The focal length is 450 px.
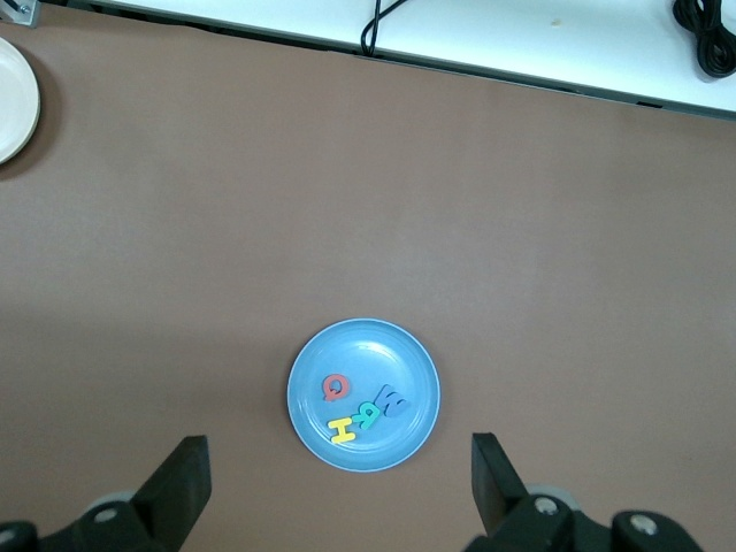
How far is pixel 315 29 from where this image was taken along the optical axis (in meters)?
0.63

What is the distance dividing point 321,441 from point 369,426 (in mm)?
66

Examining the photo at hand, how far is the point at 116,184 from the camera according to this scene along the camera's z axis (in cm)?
60.9

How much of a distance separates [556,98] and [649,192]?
0.19 metres

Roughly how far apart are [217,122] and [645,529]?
2.132ft

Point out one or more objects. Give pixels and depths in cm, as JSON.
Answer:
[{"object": "blue plate", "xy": [362, 340], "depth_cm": 59.4}]

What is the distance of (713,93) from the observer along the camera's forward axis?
2.089 feet

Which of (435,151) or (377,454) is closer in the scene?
(377,454)

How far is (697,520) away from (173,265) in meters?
0.79

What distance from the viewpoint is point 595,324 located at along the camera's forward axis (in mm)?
611

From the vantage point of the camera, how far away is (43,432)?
1.912 ft

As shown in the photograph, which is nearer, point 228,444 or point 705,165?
point 228,444

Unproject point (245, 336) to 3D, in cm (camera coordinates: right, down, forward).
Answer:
(-16.8, 7.9, 59.8)

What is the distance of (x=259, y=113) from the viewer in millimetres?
620

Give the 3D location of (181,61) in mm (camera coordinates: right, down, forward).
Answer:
(-268, -306, 623)

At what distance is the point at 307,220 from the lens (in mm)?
611

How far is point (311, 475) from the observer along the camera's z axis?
58.8cm
